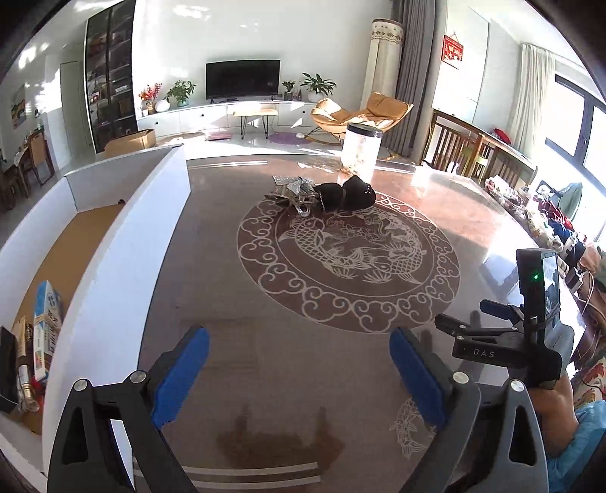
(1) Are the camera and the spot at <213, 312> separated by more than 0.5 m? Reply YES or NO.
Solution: NO.
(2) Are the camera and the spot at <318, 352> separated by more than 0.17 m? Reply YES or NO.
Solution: YES.
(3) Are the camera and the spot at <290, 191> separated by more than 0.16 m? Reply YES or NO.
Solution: YES.
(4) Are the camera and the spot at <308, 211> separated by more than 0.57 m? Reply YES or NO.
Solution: NO.
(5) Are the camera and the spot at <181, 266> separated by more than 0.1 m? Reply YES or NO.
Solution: YES.
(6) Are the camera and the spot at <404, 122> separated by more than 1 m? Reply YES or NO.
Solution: YES.
